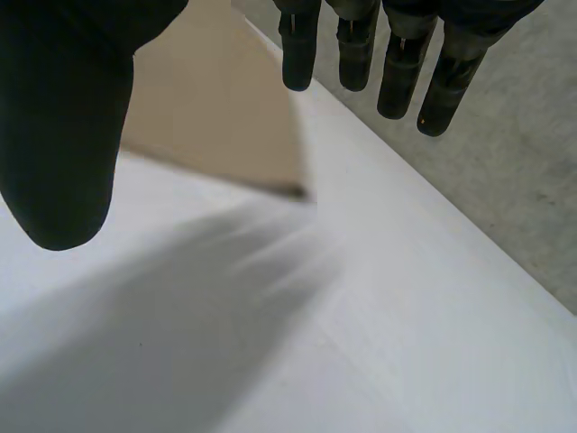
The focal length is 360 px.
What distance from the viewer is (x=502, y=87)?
598 mm

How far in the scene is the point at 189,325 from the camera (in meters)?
0.28

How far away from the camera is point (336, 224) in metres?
0.45

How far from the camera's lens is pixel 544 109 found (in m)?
0.58

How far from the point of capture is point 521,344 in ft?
1.58

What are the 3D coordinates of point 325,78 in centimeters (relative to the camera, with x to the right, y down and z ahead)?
(8.6, -28.6, 75.4)

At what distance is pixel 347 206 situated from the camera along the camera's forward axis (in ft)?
1.63

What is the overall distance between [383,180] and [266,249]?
30.9 cm

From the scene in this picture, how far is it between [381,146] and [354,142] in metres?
0.07

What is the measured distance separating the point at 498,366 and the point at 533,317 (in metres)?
0.17

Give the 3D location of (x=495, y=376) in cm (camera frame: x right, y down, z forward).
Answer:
(24.7, 19.2, 41.3)

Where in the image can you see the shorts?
(226, 118)

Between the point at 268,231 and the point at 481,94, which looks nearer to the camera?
the point at 268,231

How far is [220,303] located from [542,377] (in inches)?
17.32

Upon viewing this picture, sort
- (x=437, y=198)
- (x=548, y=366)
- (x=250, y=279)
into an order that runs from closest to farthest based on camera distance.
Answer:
(x=250, y=279), (x=548, y=366), (x=437, y=198)

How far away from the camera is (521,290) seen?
22.88 inches

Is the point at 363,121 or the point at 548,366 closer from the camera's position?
the point at 548,366

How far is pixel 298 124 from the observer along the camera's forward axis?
23.00 inches
